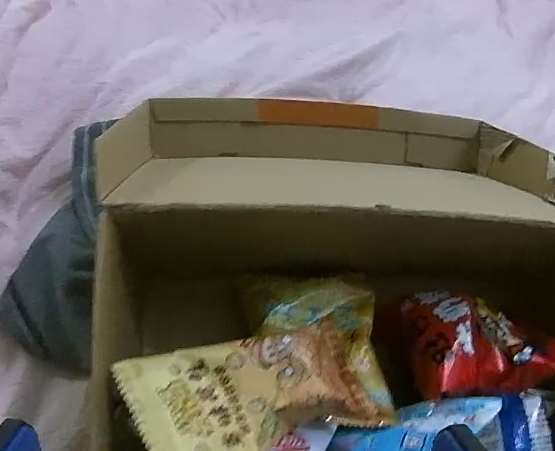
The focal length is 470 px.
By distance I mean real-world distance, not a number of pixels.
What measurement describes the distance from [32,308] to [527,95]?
0.651 metres

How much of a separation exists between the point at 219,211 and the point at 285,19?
0.584m

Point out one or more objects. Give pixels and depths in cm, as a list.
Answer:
- wrinkled pink bedspread [305,17]: 69.1 cm
- pale yellow crinkle-edged snack bag [201,405]: 16.9 cm

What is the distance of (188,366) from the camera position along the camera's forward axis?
18.4 centimetres

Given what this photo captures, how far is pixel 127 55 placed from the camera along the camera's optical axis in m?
0.527

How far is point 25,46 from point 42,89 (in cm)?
7.4

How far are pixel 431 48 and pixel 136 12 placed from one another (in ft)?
1.425

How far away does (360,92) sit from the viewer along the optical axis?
1.803 ft

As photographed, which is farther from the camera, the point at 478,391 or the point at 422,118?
the point at 422,118

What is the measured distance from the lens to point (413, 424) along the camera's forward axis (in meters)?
0.200

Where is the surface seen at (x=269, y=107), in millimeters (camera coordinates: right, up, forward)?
(-5, 94, 362)

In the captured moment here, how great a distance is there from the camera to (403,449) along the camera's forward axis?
18.6 centimetres

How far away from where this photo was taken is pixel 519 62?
664mm

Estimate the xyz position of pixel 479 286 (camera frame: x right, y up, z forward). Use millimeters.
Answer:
(145, -39, 310)

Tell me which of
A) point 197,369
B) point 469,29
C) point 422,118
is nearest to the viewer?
point 197,369

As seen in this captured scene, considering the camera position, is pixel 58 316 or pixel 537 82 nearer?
pixel 58 316

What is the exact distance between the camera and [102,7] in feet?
1.942

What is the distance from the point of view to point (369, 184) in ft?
0.849
